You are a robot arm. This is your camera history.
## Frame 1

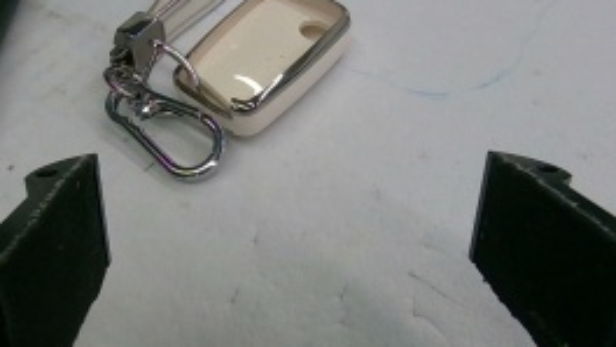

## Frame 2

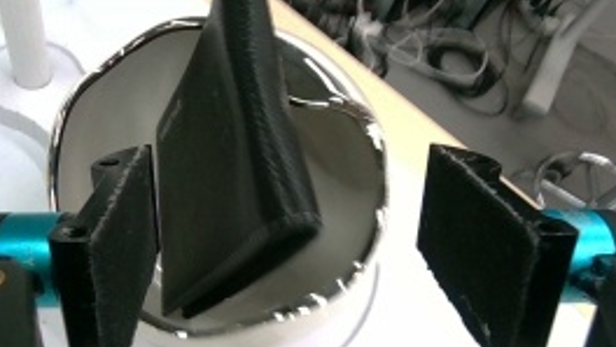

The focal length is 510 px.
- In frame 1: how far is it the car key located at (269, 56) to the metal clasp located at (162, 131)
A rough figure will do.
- 46mm
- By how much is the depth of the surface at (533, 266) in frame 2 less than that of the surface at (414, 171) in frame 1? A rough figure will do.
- 82mm
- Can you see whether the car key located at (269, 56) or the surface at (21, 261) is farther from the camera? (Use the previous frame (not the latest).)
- the car key located at (269, 56)
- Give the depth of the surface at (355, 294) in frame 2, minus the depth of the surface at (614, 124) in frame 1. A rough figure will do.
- 80mm
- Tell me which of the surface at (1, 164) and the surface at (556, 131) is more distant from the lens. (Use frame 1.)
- the surface at (556, 131)
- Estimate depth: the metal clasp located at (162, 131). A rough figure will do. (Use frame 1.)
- 164mm
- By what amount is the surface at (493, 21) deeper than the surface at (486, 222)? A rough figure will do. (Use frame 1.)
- 104mm
